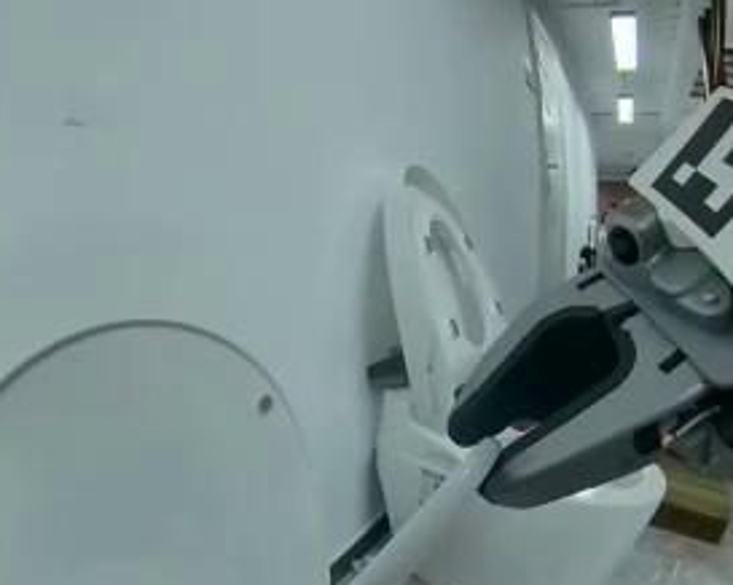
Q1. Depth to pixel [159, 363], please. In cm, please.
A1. Roughly 28.6 centimeters.

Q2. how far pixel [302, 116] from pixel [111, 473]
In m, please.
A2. Roughly 0.717 meters.

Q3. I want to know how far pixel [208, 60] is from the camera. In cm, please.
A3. Roughly 60.0 centimeters.

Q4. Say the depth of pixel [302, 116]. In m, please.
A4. Roughly 0.781 meters.

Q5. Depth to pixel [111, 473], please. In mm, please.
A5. Roughly 234 millimeters.

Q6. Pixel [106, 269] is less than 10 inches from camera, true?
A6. No.

